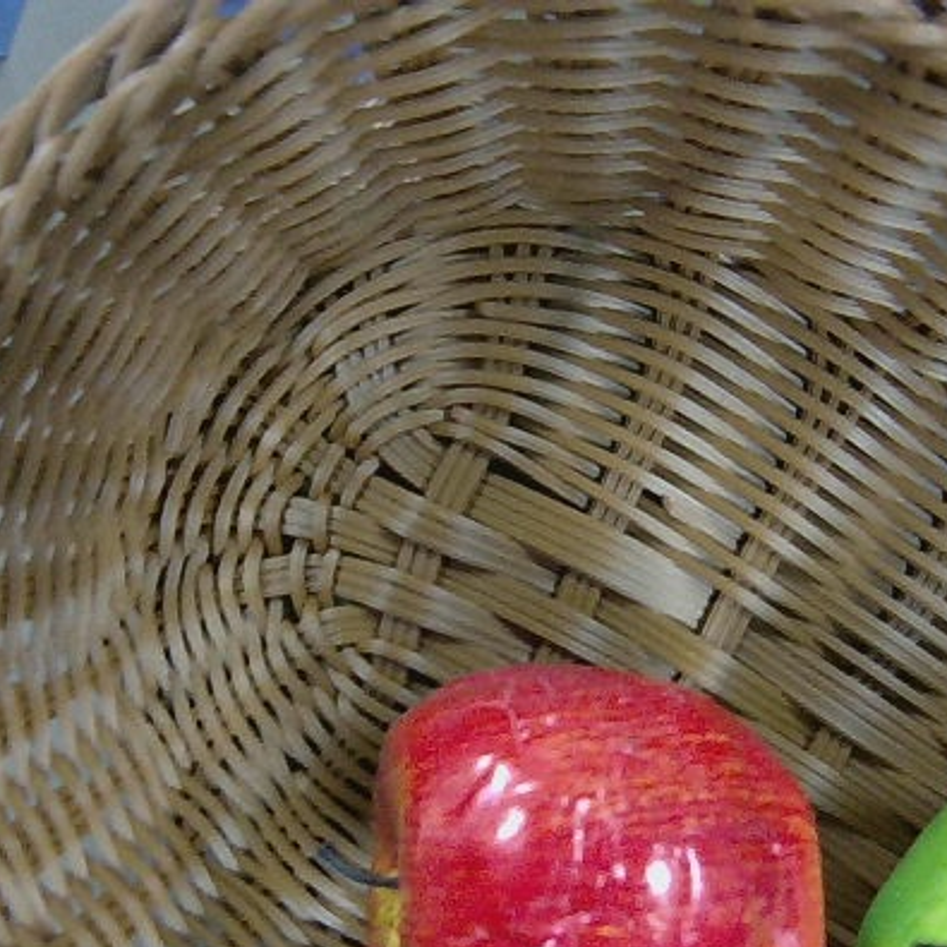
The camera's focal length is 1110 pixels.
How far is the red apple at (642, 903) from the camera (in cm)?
17.7
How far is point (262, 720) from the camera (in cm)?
23.1
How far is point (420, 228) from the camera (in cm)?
21.8
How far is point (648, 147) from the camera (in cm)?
19.9
